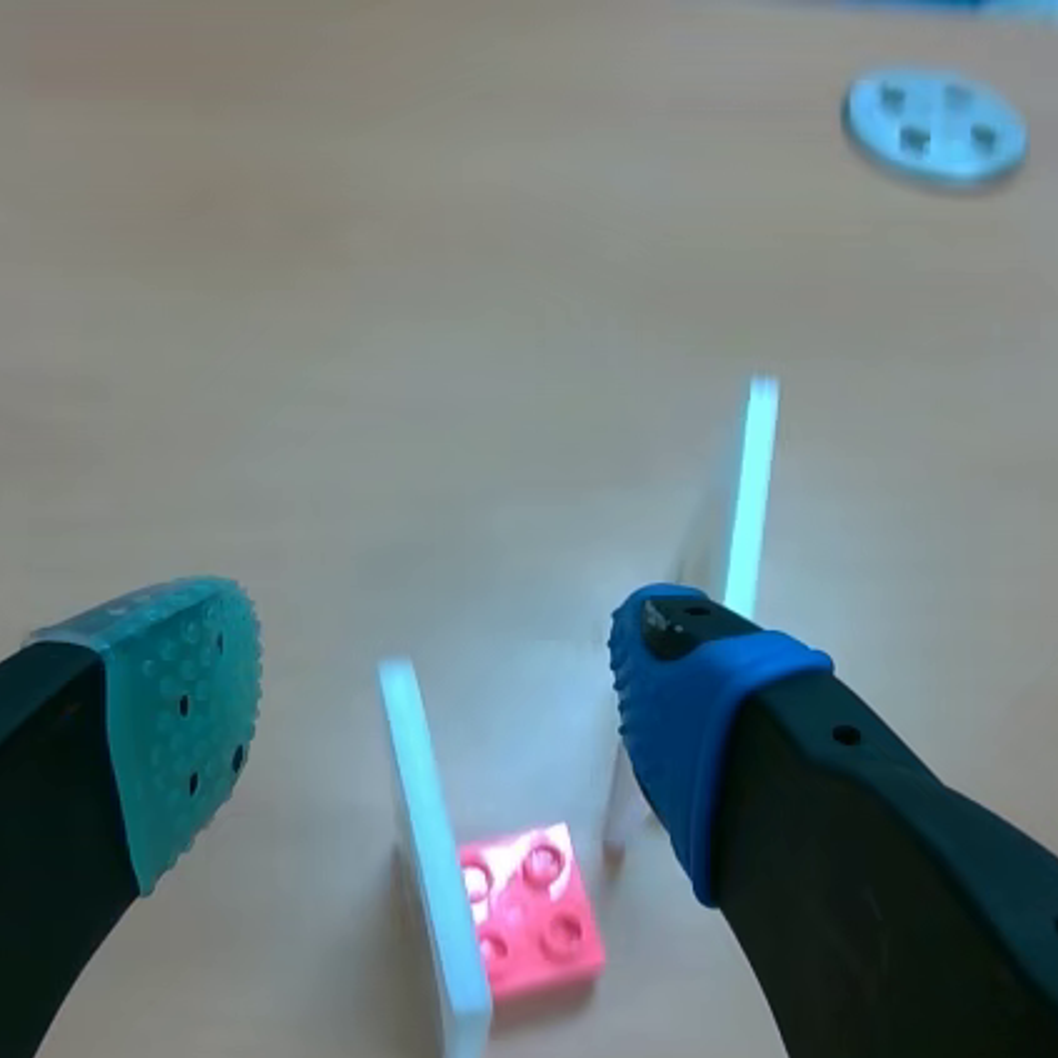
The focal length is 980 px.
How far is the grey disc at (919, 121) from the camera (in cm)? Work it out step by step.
True size ≈ 8.3 cm
Endpoints: (847, 101), (1027, 151)
Apparent size = √((1027 − 847)² + (151 − 101)²) = 187 px
Depth = focal length × true size ÷ apparent size = 980 × 8.3 ÷ 187 = 43.5 cm
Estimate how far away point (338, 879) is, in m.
0.238
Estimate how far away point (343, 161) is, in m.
0.386
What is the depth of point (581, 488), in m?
0.309
